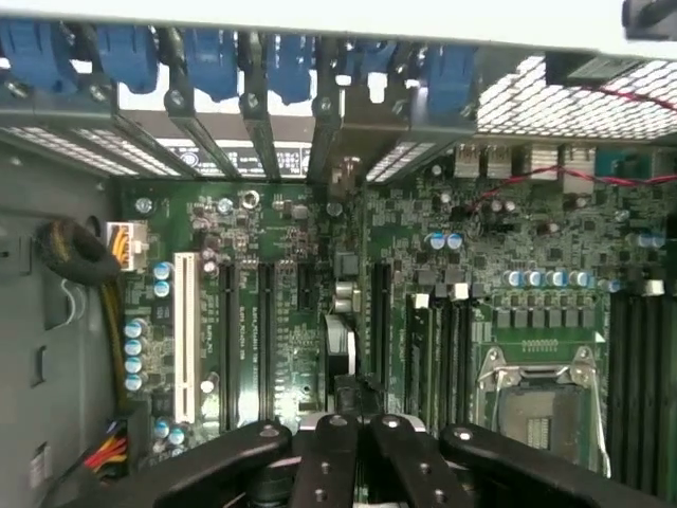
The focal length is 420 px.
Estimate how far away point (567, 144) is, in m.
0.21
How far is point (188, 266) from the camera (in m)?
0.21
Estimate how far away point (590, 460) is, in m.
0.24
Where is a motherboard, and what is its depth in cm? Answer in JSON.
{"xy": [447, 283], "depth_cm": 23.1}
